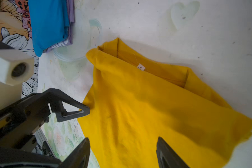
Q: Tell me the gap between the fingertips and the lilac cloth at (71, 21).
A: 0.323 meters
